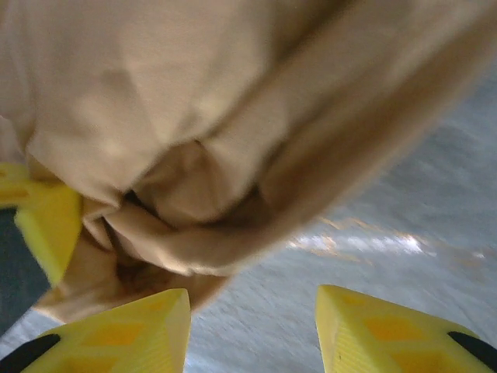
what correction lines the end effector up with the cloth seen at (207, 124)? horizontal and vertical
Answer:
Left 1.3 centimeters; up 5.1 centimeters.
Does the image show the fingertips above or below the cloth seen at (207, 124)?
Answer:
Below.
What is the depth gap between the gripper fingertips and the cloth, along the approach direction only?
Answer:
About 1.7 centimeters.
